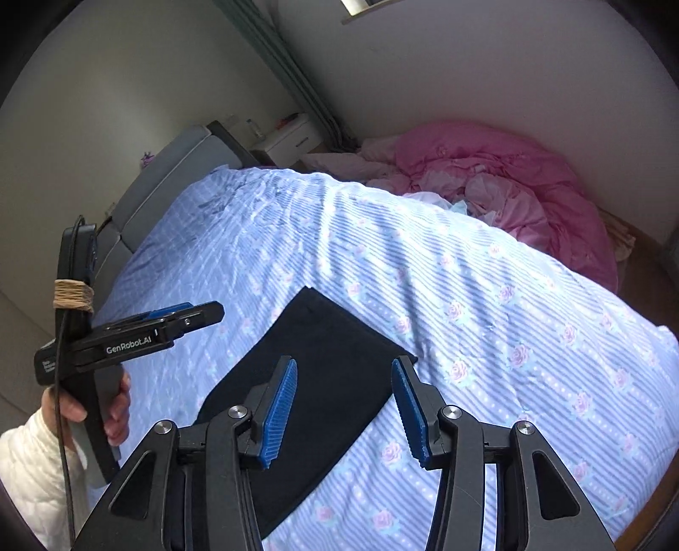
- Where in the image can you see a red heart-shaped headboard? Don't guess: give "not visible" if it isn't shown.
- not visible
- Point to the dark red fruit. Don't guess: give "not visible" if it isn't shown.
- not visible
- From this vantage point, how far off is pixel 483,87, in inches?
- 24.4 inches
- Find the white nightstand. Give the pixel, then the depth in inches. Don't guess: give "not visible" if it isn't shown.
- 293,136, 57.6 inches
- I'm checking: pixel 237,113 further than 130 inches from the camera? (Y/N)
- N
- Is pixel 265,106 farther from the camera than the grey headboard near 170,187, or is it the other way around? Don't guess: give "not visible" if it isn't shown.
- pixel 265,106
